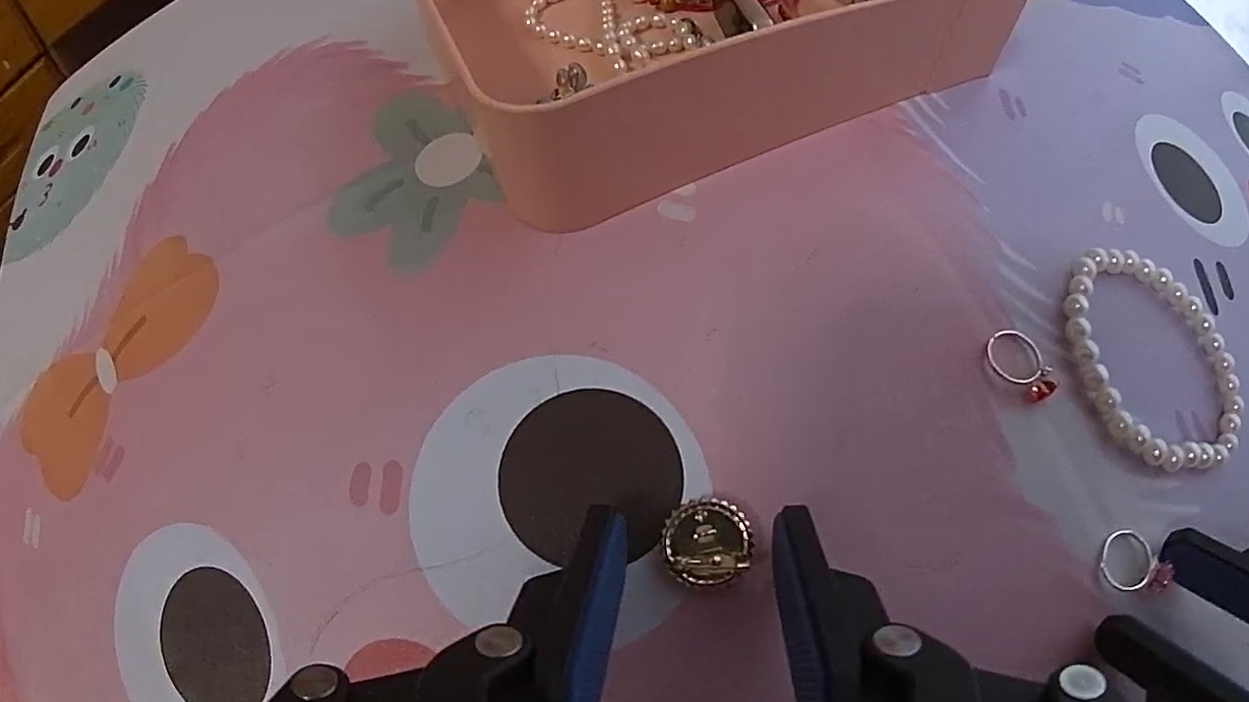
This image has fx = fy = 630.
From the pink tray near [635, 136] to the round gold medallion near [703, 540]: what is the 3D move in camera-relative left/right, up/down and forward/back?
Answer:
0.016 m right / 0.091 m down / 0.013 m back.
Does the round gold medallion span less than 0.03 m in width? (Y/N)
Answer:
Y.
